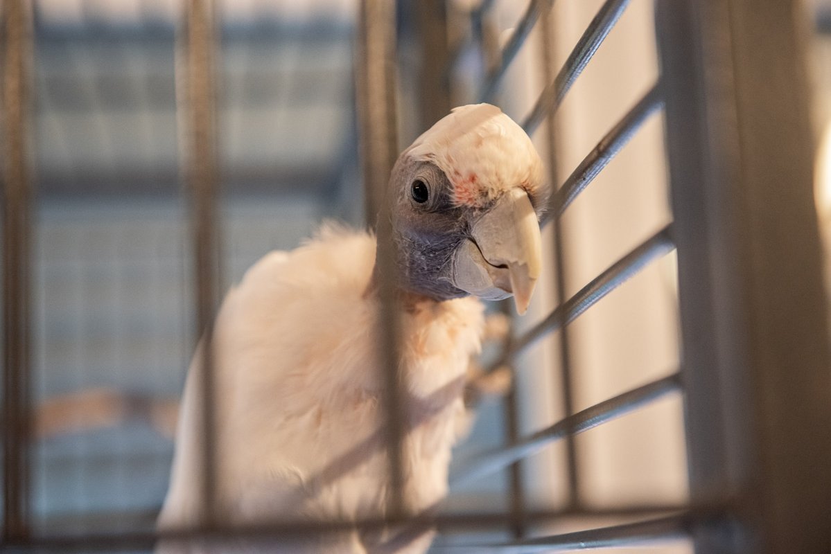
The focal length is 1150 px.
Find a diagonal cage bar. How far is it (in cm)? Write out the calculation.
Pixel: (566, 428)
Edge pixels: (450, 479), (679, 378)
Size in pixels = √((679 - 450)² + (479 - 378)²) = 250 px
Physical size ≈ 8.5 cm
Depth = focal length · physical size / size in pixels = 1150 · 8.5 / 250 = 39.1 cm
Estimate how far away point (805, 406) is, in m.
0.33
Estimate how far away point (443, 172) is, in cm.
42.9
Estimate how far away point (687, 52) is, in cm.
35.0
